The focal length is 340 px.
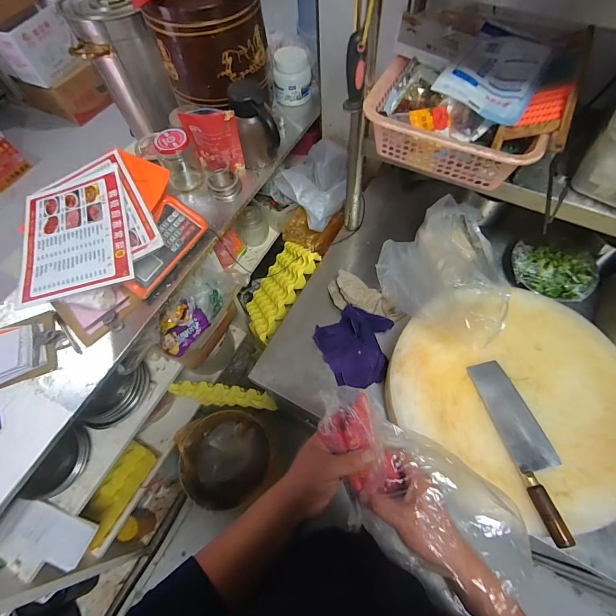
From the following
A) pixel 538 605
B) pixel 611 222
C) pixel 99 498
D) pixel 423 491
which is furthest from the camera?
pixel 538 605

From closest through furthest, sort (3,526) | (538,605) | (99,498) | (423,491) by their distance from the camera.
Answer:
1. (423,491)
2. (3,526)
3. (99,498)
4. (538,605)

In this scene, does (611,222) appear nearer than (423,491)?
No

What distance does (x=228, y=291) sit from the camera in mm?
913

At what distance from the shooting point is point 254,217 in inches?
42.60

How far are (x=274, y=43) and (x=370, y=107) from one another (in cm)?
71.1

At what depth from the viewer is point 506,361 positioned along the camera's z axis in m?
0.691

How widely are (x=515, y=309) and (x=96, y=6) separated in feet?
5.113

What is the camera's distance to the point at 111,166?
75.8 cm

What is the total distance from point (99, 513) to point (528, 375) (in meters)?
1.188

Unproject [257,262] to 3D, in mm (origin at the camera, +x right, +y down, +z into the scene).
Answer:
(-171, -155, 1169)

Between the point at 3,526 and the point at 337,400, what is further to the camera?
the point at 3,526

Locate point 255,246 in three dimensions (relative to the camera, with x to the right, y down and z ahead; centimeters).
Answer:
(-17.8, -20.8, 115.2)

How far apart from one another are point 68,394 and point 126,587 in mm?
993

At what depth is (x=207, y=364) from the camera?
1.243 meters

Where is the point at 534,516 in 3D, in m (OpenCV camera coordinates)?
(0.376, 0.345, 0.565)

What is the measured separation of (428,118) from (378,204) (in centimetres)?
43.6

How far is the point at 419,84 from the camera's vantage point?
0.630 m

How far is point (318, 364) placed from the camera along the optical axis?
79.9cm

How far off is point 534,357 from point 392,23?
2.330 ft

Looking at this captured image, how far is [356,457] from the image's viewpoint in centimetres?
41.6

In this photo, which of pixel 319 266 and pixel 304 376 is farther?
pixel 319 266

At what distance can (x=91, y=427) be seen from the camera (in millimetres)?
881
